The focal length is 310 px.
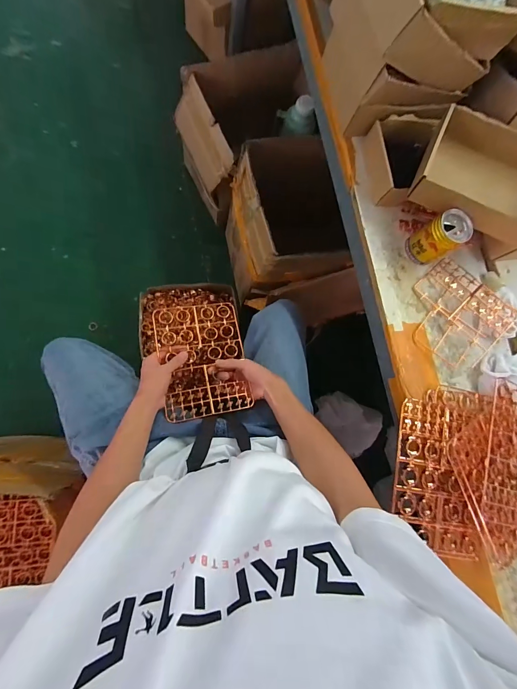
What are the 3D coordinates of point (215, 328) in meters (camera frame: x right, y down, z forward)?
(-0.087, -0.033, 0.633)

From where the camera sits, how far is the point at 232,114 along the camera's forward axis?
3.377 feet

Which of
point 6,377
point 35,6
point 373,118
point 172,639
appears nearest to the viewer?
point 172,639

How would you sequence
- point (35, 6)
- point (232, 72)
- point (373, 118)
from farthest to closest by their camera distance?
point (35, 6)
point (232, 72)
point (373, 118)

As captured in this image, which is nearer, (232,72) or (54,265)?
(232,72)

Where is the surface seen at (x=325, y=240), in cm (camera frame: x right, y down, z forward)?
(16.8, -26.2, 78.1)

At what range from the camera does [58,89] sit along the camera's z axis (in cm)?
127.7

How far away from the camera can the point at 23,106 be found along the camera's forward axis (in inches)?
47.43

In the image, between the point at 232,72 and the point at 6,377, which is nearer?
the point at 232,72

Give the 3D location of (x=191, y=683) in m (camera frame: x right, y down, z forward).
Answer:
(-0.038, 0.189, 0.173)

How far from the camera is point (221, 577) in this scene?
23.6 centimetres

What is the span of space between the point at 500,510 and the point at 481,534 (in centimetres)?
4.9

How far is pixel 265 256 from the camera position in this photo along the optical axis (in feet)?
2.67

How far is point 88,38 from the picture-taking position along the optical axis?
1.28 metres

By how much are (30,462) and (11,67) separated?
141.6 cm

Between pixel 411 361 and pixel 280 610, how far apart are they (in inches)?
17.72

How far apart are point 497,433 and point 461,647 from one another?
395mm

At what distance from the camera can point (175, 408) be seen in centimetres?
56.8

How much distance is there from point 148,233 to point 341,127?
76.9cm

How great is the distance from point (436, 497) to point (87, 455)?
0.58 metres

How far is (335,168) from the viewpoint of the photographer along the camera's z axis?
0.63 meters

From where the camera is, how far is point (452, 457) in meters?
0.48

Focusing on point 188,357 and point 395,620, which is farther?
point 188,357
